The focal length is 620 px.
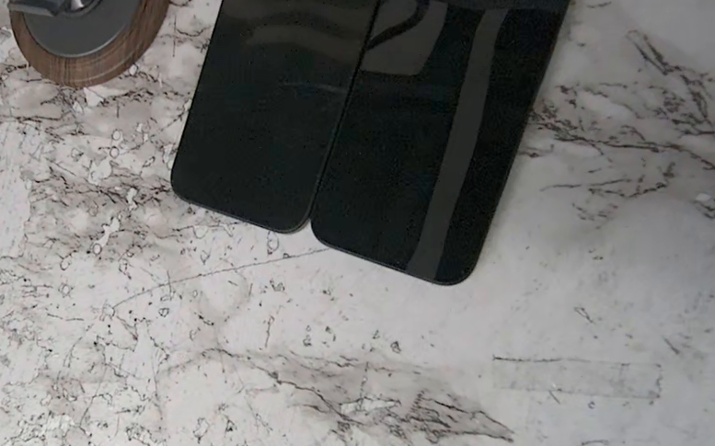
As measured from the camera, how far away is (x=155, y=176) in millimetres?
296

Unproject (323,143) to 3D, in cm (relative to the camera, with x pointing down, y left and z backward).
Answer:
(-3.2, 1.8, -28.2)

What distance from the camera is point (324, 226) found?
0.909ft

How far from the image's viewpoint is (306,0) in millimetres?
291

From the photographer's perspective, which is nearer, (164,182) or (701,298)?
(701,298)

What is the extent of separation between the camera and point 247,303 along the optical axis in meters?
0.28

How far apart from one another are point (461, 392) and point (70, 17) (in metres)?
0.25

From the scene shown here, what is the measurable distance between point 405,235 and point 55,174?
180 mm

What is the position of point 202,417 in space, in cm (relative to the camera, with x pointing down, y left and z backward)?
(8.6, 7.3, -27.6)

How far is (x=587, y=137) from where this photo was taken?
0.28 metres

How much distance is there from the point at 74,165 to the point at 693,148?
0.27 m

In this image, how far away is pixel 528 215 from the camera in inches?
10.91

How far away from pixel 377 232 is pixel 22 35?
21.1cm

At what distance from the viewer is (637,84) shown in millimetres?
280

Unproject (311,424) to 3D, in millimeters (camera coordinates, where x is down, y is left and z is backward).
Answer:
(84, 22, -272)

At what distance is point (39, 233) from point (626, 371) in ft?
0.89

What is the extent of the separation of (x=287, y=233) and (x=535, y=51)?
0.12 metres

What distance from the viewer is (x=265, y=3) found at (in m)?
0.29

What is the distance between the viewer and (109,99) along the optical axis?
304 mm
